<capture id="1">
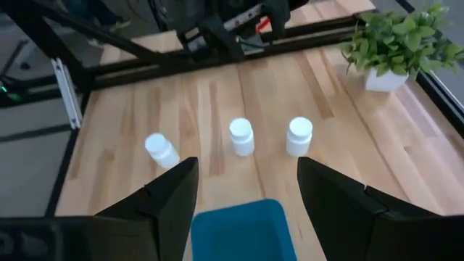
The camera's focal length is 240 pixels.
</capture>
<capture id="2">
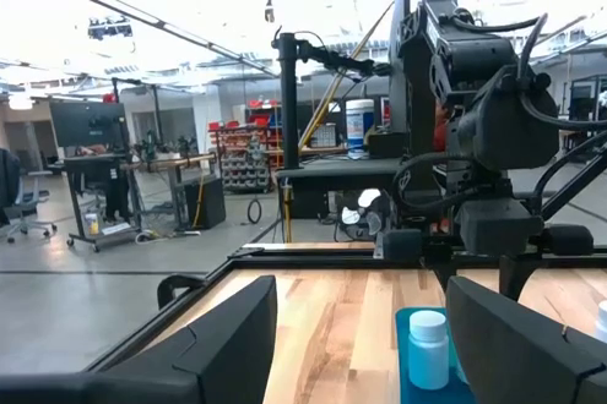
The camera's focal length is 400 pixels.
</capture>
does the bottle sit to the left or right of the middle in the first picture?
left
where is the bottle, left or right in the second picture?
right
